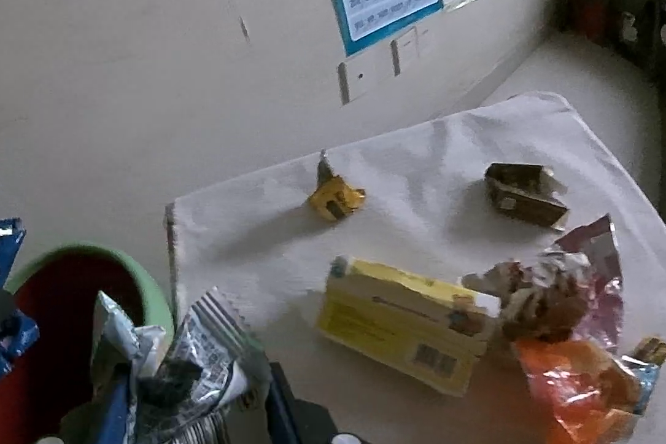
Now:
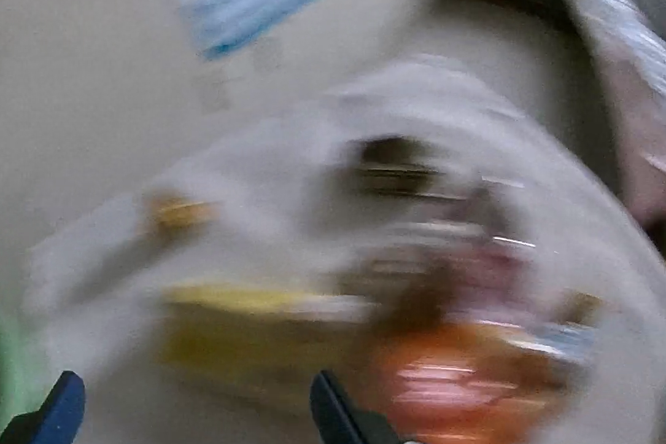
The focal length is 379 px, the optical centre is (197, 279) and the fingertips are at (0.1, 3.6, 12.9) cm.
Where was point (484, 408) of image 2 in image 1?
[594, 415]
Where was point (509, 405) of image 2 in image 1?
[606, 418]
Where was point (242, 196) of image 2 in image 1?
[389, 191]
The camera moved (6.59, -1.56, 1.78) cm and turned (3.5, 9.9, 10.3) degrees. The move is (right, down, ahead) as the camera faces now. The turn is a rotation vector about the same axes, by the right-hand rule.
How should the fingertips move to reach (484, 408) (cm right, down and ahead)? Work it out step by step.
Match in image 1: (594, 415)
Lens distortion: too large to triangulate
Depth ≈ 11.7 cm
Right of the camera ≈ 12.0 cm
Down from the camera ≈ 5.4 cm
From the fingertips = (right, down, depth) − fingertips = (12.0, 5.4, 11.7) − (0.1, 3.6, 12.9) = (11.9, 1.8, -1.2) cm
Would closing now pinch that exact spot? no
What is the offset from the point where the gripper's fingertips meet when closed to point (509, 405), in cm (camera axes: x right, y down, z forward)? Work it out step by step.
Match in image 1: (606, 418)
Lens distortion: too large to triangulate
Depth ≈ 11.4 cm
Right of the camera ≈ 13.4 cm
Down from the camera ≈ 5.4 cm
From the fingertips = (right, down, depth) − fingertips = (13.4, 5.4, 11.4) − (0.1, 3.6, 12.9) = (13.3, 1.8, -1.5) cm
Would closing now pinch that exact spot? no
